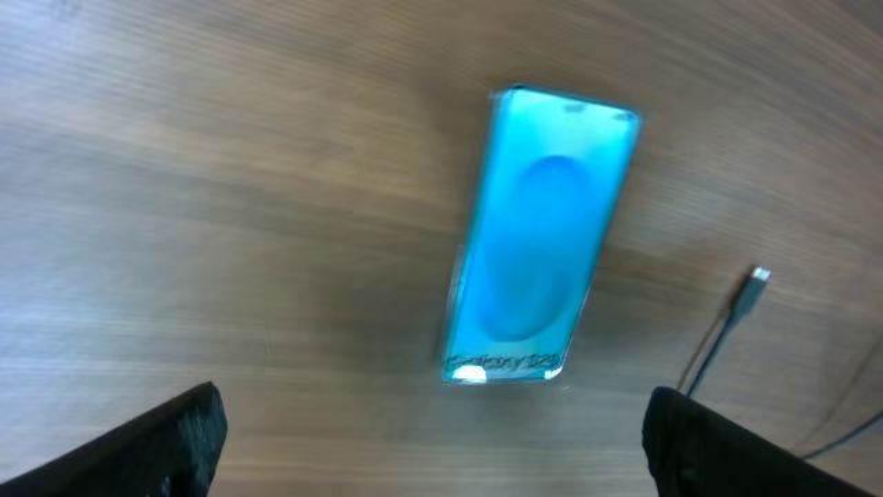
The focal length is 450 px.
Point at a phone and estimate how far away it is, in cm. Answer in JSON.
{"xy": [562, 138], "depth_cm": 19.1}
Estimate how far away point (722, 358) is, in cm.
30.1
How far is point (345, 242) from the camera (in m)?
0.190
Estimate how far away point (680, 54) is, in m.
0.202
